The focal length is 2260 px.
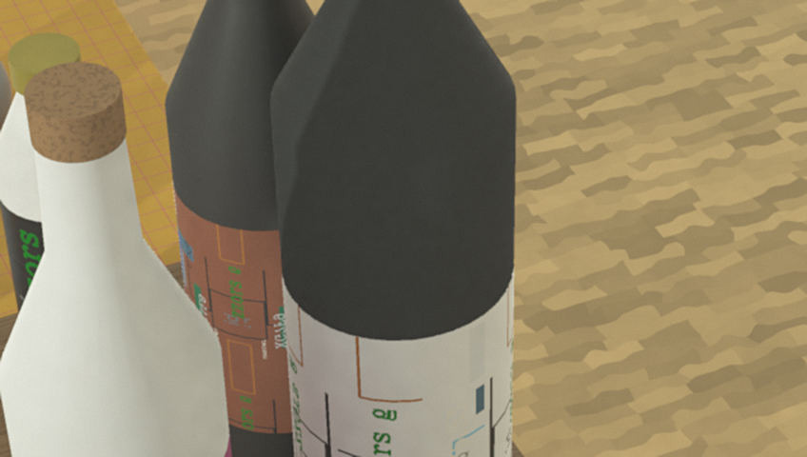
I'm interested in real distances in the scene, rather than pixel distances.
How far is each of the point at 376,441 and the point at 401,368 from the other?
39mm

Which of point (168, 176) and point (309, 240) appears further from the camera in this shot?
point (168, 176)

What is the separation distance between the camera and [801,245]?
204.2cm

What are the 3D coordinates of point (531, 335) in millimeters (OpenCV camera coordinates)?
(111, 92, 1956)

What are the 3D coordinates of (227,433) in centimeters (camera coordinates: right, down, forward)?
(-6.1, 7.2, 79.1)

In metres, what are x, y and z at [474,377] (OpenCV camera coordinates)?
(0.027, 0.056, 0.849)

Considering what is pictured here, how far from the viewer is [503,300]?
2.769ft

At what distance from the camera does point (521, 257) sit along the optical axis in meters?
2.037

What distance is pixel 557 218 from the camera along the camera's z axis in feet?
6.819

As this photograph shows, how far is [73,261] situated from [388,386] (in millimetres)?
160

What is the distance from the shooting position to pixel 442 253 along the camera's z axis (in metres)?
0.802

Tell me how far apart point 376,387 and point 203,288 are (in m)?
0.109

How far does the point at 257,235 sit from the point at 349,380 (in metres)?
0.077

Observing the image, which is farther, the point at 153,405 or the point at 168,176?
the point at 168,176

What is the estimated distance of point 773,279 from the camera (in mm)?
2007

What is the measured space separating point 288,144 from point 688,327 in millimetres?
1209

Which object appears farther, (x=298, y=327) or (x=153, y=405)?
(x=298, y=327)

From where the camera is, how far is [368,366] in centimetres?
83.3

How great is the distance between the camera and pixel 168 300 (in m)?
0.746

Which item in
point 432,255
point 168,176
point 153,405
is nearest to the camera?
point 153,405

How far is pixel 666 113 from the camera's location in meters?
2.199

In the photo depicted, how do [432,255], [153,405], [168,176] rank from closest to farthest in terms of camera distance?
[153,405] < [432,255] < [168,176]

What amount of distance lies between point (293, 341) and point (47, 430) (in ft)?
0.453
